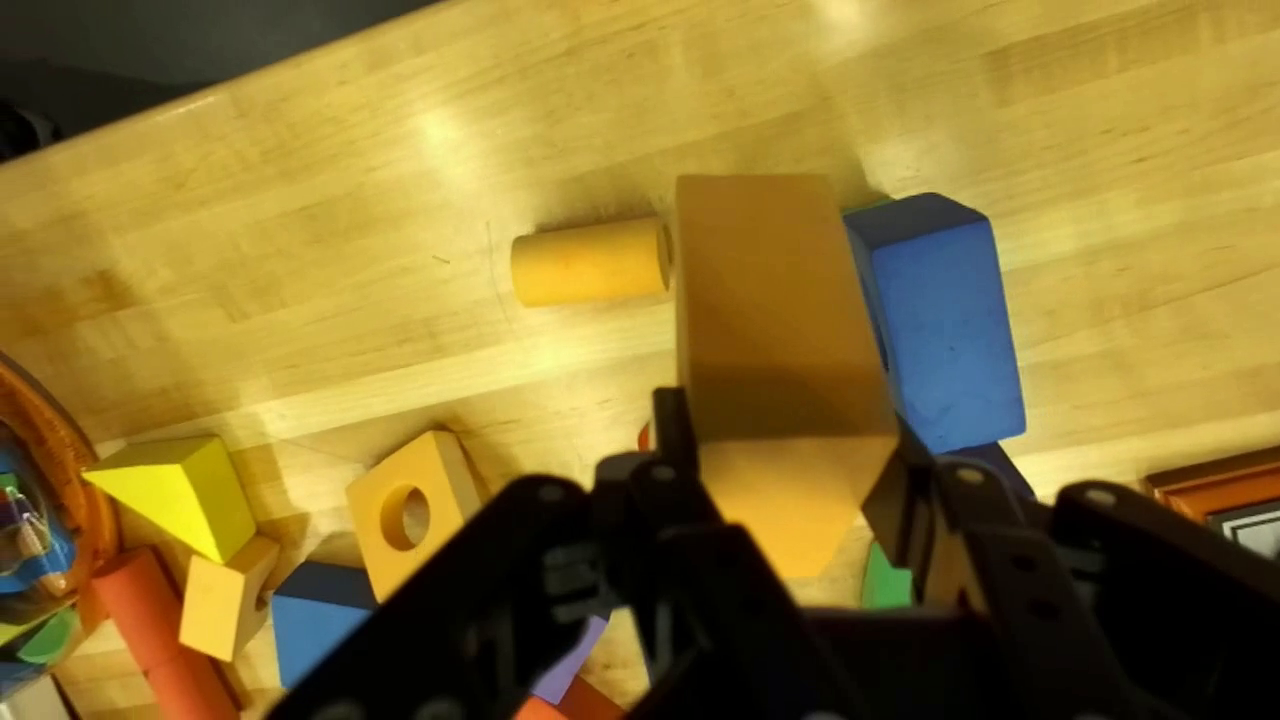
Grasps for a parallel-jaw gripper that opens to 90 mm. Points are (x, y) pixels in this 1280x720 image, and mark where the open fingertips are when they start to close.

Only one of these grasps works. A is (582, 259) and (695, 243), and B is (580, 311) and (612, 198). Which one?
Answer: B

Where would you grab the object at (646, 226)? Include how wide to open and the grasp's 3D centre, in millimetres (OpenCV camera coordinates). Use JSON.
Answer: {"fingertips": [[586, 201], [606, 310]], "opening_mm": 58, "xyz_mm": [-23, -54, 386]}

